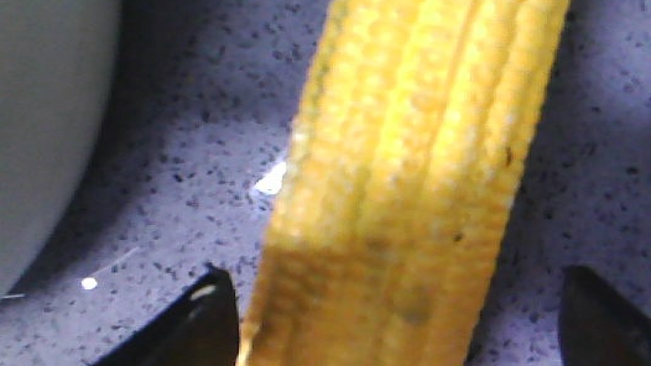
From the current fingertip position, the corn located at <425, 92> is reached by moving 0.4 centimeters right, 4.3 centimeters up and 0.2 centimeters forward.
